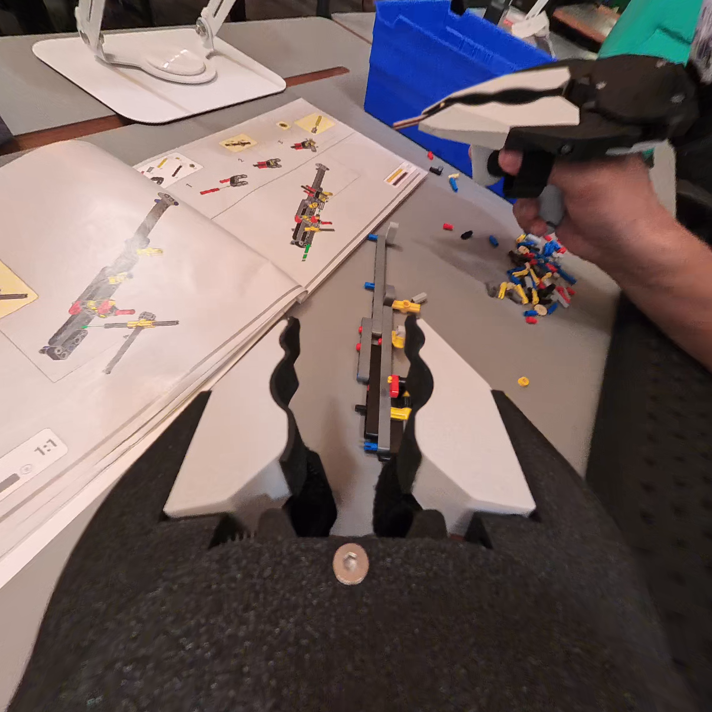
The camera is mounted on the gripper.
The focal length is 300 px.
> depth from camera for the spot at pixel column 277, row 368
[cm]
10.2 cm
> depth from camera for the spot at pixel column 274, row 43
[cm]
46.1 cm
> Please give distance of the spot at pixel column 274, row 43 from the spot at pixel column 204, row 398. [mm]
624 mm
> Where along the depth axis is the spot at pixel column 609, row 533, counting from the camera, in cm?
5.8 cm
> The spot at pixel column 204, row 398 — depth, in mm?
89 mm
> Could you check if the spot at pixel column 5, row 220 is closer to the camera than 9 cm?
no
